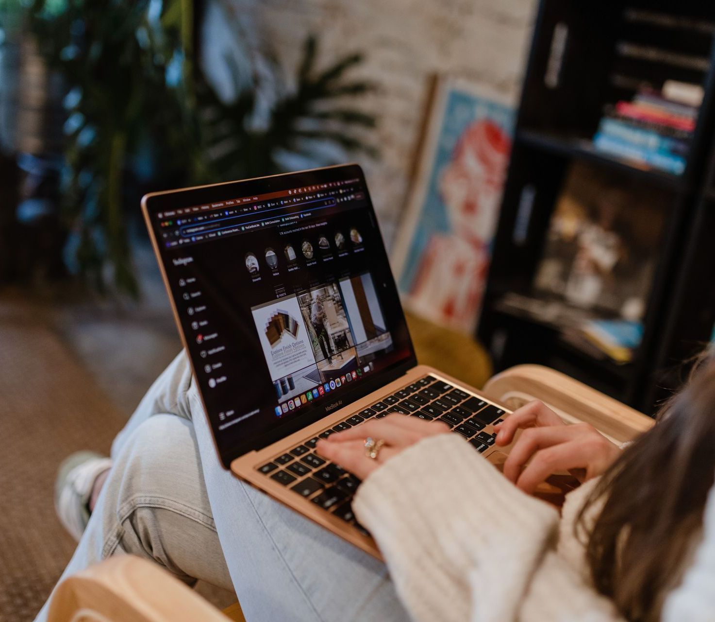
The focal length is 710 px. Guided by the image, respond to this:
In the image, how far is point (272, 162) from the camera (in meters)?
2.26

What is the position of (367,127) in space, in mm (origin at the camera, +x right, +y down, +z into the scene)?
(32, -585, 2262)

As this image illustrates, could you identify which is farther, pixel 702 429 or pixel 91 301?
pixel 91 301

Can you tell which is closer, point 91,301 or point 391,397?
point 391,397

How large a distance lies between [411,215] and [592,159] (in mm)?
970

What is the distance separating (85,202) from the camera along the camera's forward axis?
2.15 meters

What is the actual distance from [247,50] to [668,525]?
88.1 inches

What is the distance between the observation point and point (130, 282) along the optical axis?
2107mm

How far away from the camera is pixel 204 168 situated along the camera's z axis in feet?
6.84

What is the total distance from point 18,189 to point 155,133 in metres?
0.53

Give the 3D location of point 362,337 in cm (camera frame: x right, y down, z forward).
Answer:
(1, 3, 88)

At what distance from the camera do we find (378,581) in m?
0.66

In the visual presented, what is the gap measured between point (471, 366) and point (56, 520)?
1.00m

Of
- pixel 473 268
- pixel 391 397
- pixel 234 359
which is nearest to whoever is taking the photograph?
pixel 234 359

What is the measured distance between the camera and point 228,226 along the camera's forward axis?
748 millimetres

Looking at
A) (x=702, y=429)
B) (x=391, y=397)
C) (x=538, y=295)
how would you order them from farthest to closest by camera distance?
(x=538, y=295), (x=391, y=397), (x=702, y=429)

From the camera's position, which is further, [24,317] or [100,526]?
[24,317]

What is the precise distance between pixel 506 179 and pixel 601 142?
25 centimetres

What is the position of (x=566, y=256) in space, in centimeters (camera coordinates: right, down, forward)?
(59, -15, 201)

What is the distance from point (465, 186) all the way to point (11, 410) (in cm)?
149

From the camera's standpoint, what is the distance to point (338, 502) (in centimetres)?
66

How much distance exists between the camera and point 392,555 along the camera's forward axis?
1.86ft

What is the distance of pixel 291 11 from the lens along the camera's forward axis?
107 inches
